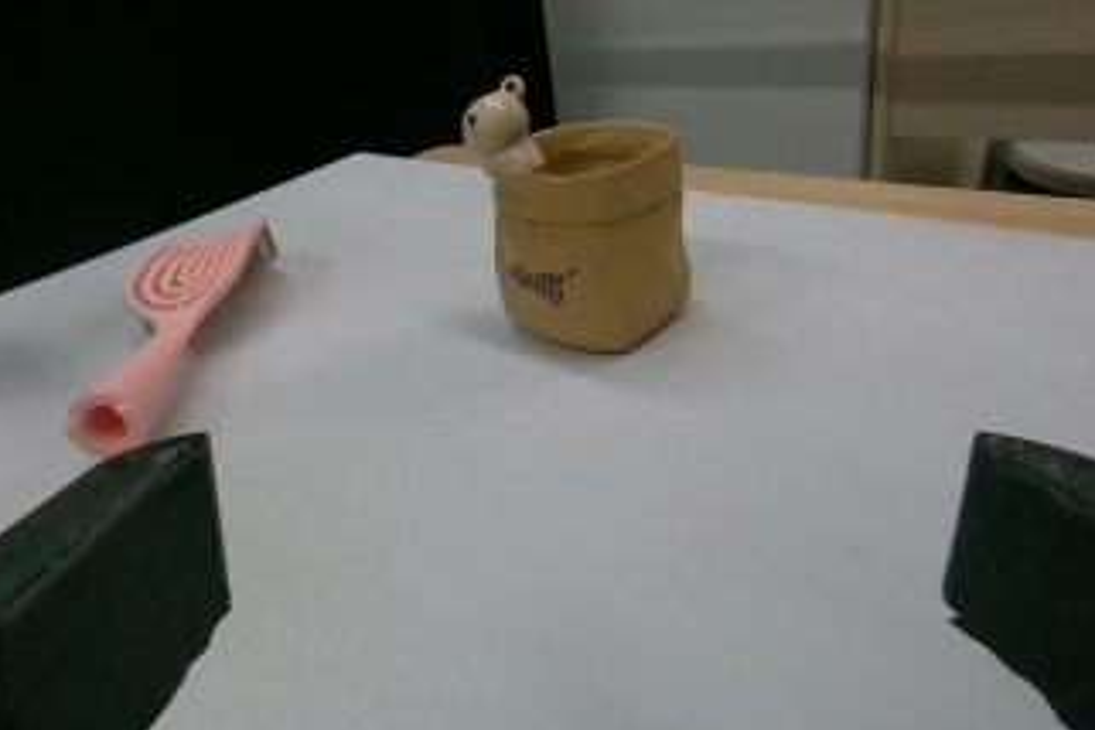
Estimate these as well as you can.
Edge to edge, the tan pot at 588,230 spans 8 cm.
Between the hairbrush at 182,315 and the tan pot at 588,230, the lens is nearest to the tan pot.
